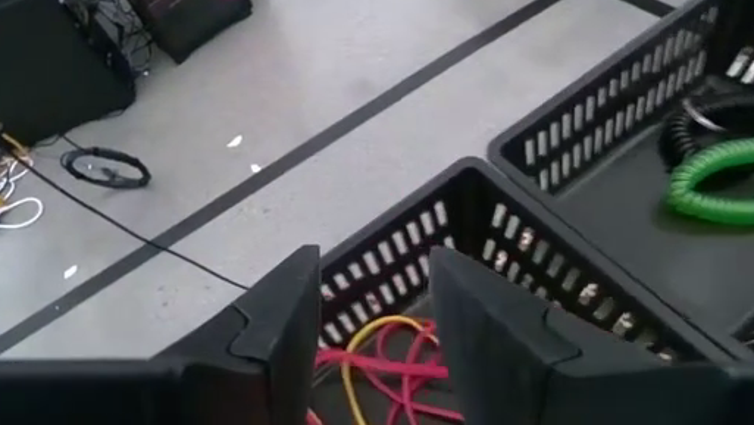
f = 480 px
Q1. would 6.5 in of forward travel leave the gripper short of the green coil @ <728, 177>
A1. No

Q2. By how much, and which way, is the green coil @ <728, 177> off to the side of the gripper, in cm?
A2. Right: 16.1 cm

